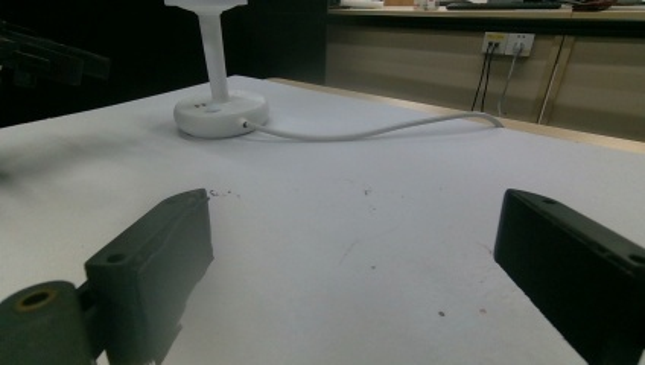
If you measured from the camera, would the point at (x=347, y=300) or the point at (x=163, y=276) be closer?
the point at (x=163, y=276)
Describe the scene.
Two dark gripper jaws reach over a mostly bare white tabletop with a few small specks and marks on it. Near the far edge stands a white object with a rounded base, a slim stem and a cable trailing to the right. Behind it are a dark area on the left and a beige panel with wall sockets on the right.
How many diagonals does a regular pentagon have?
A regular pentagon has five diagonals.
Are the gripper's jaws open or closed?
Open
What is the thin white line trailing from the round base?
A power cable
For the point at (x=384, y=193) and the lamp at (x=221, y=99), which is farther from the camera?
the lamp at (x=221, y=99)
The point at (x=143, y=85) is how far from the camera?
31.1 in
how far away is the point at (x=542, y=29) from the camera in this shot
45.1 in
